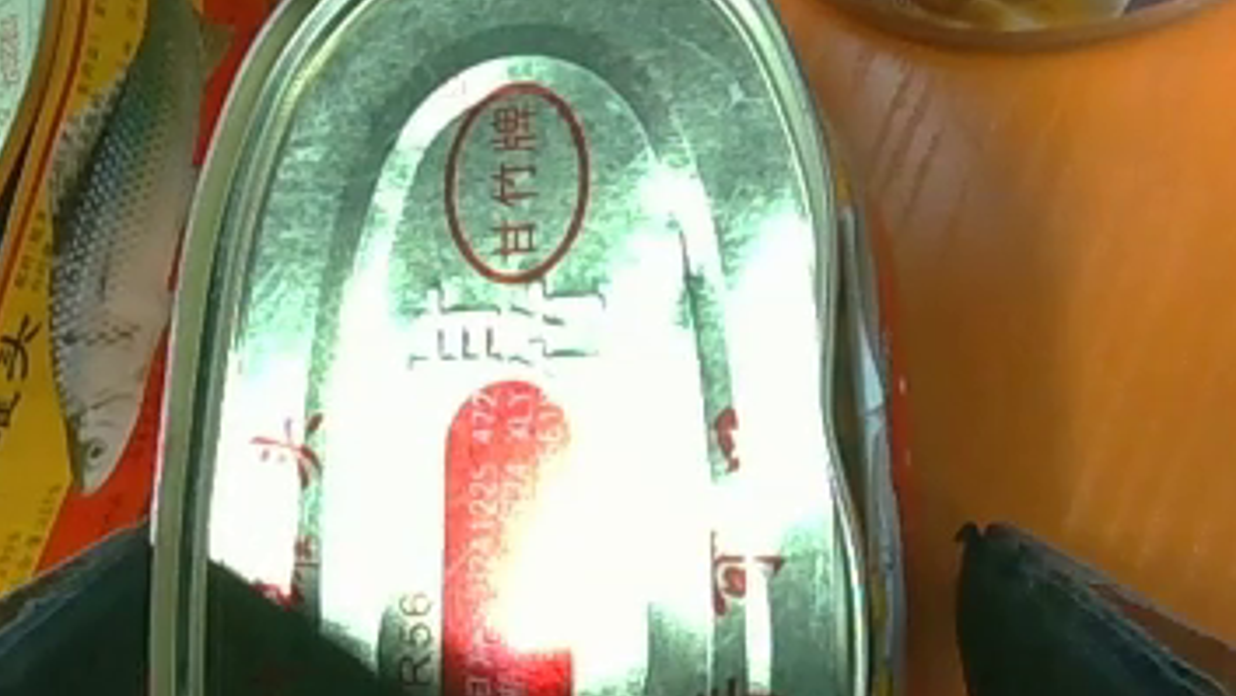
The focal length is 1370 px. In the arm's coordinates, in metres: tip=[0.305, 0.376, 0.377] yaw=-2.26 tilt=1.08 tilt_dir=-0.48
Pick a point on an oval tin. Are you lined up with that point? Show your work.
Oval tin: pixel (509, 627)
Where the gripper would land if lowered vertically: (567, 574)
Gap right in the image ~ 0.004 m
Gap up in the image ~ -0.005 m
Image right, in the arm's axes = (cos(yaw), sin(yaw)) = (cos(-2.26), sin(-2.26)) = (-0.636, -0.772)
Image up, in the arm's axes = (-sin(yaw), cos(yaw)) = (0.772, -0.636)
Move = gap right * image right + gap up * image up = 0.004 * (-0.636, -0.772) + (-0.005) * (0.772, -0.636) = (-0.006, 0.000) m
Target = tip + move = (0.305, 0.376) + (-0.006, 0.000) = (0.299, 0.376) m
Length of the move = sqrt((-0.006)**2 + 0.000**2) = 0.006 m
Lined up (within 0.02 m)? 0.006 < 0.02, so yes
